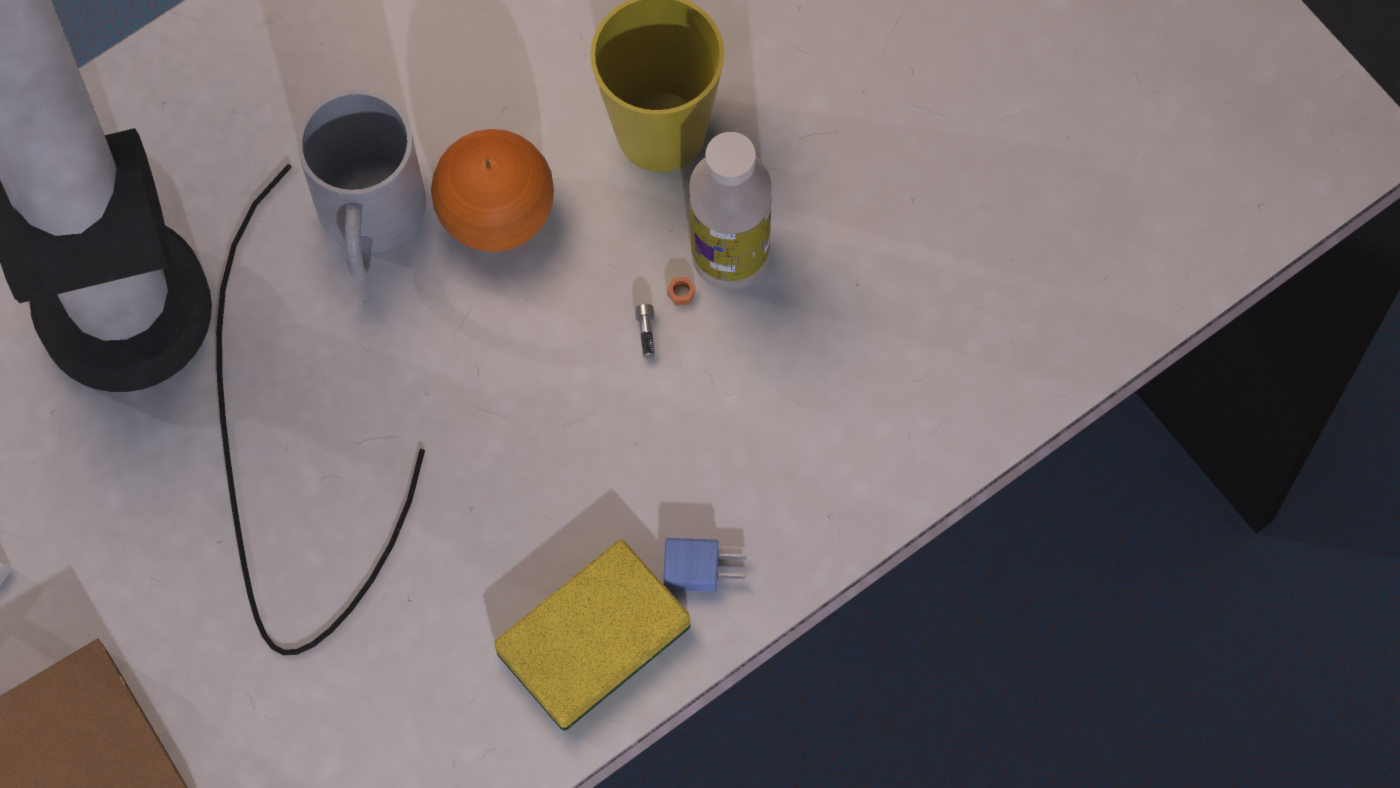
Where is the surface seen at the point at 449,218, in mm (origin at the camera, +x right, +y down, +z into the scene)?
(-159, -111, 1921)

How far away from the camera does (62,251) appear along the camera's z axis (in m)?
1.773

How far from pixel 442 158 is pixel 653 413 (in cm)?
21.1

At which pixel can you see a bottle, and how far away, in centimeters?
(730,213), 185.1 centimeters

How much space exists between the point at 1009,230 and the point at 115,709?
0.644 meters

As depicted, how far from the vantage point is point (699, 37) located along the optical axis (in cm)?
192.3

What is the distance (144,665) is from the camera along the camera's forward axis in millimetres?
1874

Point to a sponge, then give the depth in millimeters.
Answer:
[592,634], 1854 millimeters

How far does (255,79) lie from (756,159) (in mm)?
370

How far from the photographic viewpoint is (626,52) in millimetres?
1946

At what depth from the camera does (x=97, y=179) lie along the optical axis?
5.729 feet

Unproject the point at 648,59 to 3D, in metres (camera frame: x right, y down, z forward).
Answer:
(-0.033, -0.217, 1.965)

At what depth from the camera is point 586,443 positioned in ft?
6.306

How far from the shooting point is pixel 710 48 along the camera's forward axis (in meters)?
1.916

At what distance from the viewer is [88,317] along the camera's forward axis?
1878mm

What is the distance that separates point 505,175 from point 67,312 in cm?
28.9
